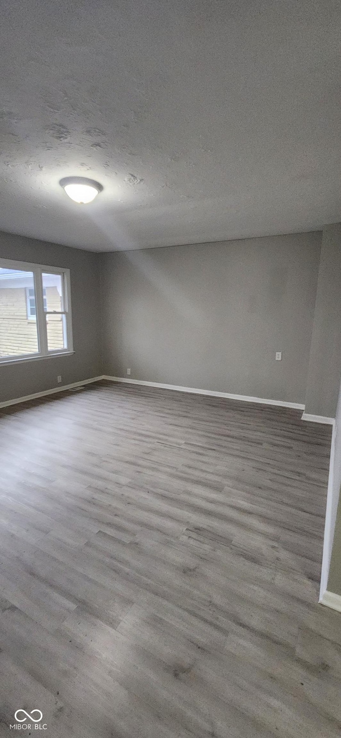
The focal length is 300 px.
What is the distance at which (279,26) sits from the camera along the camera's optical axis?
3.55ft

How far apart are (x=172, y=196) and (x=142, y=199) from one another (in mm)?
288

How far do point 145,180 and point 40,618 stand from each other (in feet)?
9.41

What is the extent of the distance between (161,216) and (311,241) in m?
2.06

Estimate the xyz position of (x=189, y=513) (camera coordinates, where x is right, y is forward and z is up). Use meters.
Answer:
(0.14, 2.15, -1.02)

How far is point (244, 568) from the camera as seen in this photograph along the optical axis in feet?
5.62

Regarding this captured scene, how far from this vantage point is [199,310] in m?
4.95

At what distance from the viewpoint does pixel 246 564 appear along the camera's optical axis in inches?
68.4

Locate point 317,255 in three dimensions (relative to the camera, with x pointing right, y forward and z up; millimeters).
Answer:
(1939, 4012, 1496)

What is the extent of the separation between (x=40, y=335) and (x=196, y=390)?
8.89ft

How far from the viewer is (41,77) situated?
1.35m

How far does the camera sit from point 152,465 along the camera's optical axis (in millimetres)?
2787

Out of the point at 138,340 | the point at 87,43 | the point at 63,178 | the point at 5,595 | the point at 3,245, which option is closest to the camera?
the point at 87,43

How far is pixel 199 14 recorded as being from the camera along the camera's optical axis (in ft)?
3.42

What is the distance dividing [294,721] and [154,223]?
13.3ft

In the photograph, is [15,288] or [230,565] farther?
[15,288]

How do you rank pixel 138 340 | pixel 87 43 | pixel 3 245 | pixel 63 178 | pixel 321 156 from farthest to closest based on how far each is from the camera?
pixel 138 340 → pixel 3 245 → pixel 63 178 → pixel 321 156 → pixel 87 43

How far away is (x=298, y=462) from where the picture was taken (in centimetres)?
288

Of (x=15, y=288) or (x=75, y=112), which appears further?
(x=15, y=288)

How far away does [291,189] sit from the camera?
2561 millimetres

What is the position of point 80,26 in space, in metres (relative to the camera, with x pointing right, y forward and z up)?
(-0.32, 1.09, 1.23)

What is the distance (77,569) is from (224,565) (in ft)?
2.70

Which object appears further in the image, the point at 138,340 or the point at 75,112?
the point at 138,340
